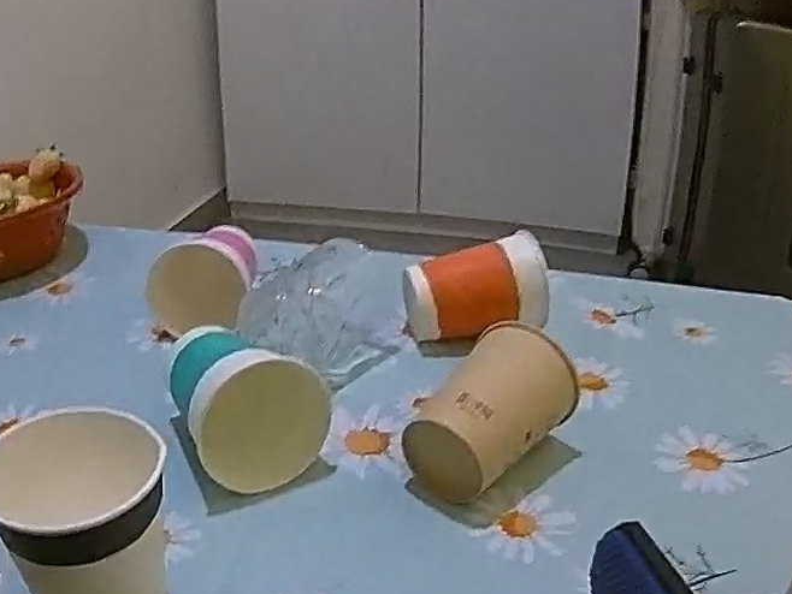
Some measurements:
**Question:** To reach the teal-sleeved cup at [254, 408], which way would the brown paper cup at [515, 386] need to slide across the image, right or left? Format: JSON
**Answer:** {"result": "left"}

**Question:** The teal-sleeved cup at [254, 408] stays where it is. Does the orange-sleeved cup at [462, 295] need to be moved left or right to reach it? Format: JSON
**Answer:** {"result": "left"}

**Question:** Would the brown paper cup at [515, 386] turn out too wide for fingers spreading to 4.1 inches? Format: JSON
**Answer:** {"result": false}

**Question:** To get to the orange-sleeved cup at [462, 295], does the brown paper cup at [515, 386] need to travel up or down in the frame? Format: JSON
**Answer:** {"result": "up"}

